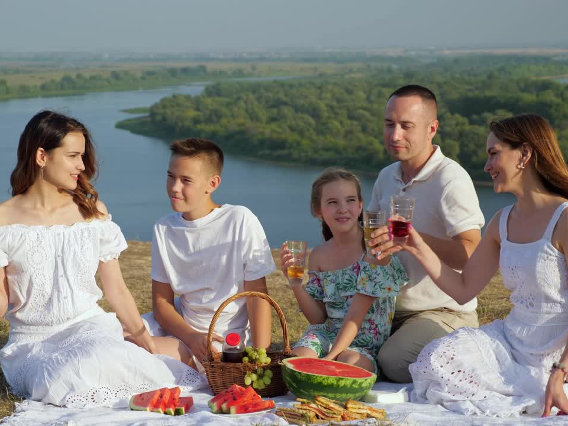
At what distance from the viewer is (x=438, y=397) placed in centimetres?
417

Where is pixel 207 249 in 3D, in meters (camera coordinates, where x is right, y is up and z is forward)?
(-0.49, -0.24, 4.89)

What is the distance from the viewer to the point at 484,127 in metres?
73.2

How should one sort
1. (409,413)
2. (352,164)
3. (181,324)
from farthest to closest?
(352,164), (181,324), (409,413)

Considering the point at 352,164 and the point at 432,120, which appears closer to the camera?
the point at 432,120

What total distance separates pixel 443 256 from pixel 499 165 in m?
0.97

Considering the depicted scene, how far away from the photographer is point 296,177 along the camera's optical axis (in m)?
69.8

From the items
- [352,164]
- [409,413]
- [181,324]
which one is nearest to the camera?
[409,413]

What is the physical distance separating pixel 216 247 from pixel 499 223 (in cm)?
175

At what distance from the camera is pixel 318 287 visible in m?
5.02

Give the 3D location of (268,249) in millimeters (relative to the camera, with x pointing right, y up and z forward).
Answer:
(-98, -240, 4921)

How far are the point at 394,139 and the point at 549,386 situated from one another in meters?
1.90

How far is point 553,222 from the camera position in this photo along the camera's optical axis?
13.1 ft

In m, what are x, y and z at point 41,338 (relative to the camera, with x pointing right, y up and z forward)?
(-1.45, -0.75, 4.49)

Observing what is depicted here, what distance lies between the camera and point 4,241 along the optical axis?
14.5 feet

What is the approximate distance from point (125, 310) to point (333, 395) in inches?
58.4

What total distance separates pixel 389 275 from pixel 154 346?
5.03 feet

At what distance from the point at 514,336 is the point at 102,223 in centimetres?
255

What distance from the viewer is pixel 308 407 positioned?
3.87 metres

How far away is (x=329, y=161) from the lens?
7467 cm

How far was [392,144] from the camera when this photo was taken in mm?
5063

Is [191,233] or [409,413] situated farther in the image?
[191,233]

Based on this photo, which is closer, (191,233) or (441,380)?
(441,380)
